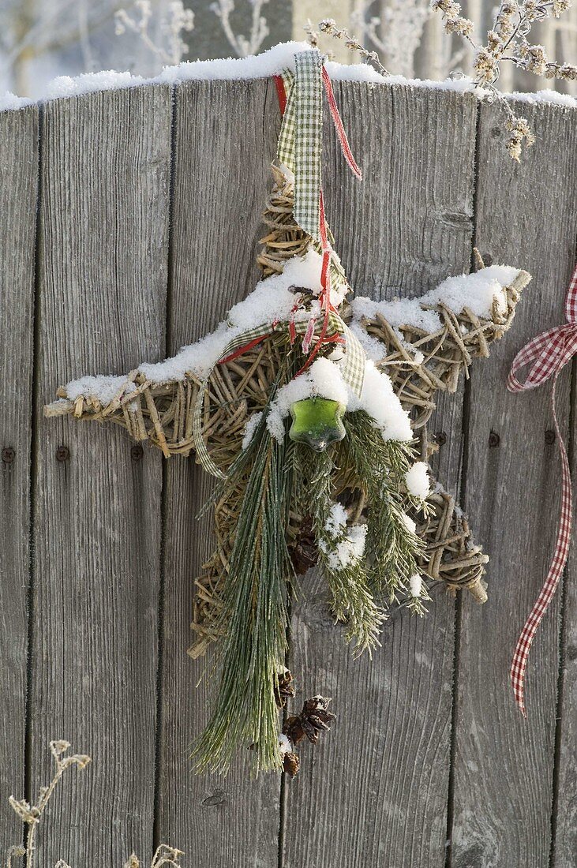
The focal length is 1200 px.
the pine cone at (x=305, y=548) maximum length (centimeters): 5
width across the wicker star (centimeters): 35
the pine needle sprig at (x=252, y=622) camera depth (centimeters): 98
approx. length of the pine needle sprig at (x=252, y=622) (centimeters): 28
